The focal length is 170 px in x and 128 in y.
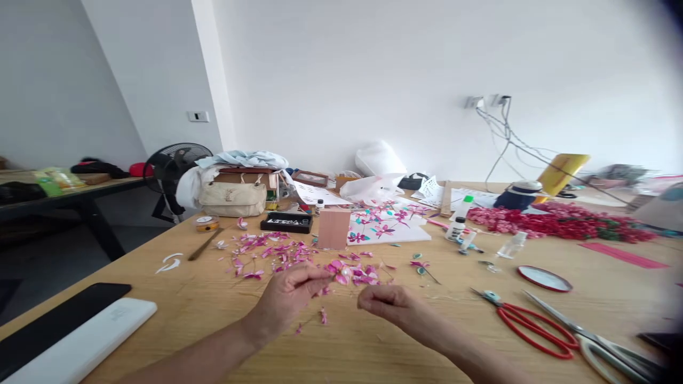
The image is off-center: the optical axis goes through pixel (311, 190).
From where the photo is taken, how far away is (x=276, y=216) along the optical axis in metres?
0.611

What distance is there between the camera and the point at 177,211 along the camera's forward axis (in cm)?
117.4

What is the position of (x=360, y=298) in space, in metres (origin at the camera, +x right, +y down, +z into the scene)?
(0.069, 0.202, 0.236)

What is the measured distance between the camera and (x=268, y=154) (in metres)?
0.641

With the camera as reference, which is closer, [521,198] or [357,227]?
[357,227]

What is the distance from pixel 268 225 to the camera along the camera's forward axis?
1.795 feet

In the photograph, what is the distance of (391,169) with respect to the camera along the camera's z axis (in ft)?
3.612

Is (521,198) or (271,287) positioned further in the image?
(521,198)

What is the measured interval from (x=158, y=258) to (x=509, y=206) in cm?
128.8

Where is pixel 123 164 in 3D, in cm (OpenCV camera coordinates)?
(-135.2, -25.3, 119.8)

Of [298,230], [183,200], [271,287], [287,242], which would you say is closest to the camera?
[271,287]

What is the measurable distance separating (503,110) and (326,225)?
1465 millimetres

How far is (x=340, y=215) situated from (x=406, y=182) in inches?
33.34

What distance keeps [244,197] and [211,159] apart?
0.758 feet

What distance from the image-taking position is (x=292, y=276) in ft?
0.692

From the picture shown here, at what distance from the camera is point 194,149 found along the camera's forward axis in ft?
3.128

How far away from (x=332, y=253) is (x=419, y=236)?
28.5cm

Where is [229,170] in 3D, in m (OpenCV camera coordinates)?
(-0.329, -0.110, 0.671)

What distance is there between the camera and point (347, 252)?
17.22 inches

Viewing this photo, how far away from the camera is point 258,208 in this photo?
637 millimetres

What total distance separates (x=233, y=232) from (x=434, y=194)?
1040 mm

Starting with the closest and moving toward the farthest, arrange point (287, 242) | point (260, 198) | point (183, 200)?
point (287, 242), point (260, 198), point (183, 200)

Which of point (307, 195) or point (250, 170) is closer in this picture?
point (250, 170)
